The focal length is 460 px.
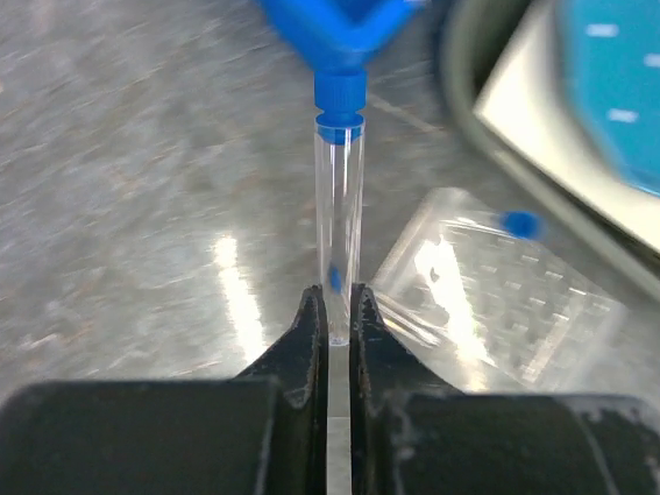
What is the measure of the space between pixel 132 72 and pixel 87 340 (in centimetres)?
16.2

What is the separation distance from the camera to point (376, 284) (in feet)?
0.961

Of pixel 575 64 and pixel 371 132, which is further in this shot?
pixel 371 132

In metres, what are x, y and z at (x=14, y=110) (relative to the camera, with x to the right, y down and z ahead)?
(-0.180, -0.079, 0.264)

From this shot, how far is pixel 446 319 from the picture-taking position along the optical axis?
0.299 meters

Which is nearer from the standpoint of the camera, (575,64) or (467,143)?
(575,64)

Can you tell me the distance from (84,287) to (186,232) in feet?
0.225

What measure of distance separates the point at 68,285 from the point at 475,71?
10.84 inches

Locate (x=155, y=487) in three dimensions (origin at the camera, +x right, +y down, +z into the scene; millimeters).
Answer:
(-11, 16, 30)

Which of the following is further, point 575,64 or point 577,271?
point 577,271

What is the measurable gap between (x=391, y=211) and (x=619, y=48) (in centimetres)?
15.7

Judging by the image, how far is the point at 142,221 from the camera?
0.277 metres

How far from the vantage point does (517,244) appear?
29.8 centimetres

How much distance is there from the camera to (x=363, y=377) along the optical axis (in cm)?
7.9

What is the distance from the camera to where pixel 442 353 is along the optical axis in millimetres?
302

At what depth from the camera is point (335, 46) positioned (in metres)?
0.196

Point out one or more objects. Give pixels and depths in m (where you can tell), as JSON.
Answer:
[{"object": "blue bin", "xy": [341, 6]}, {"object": "rack", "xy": [492, 291], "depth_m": 0.300}, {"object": "clear blue-capped vial", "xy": [339, 198]}]

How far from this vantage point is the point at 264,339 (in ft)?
0.953
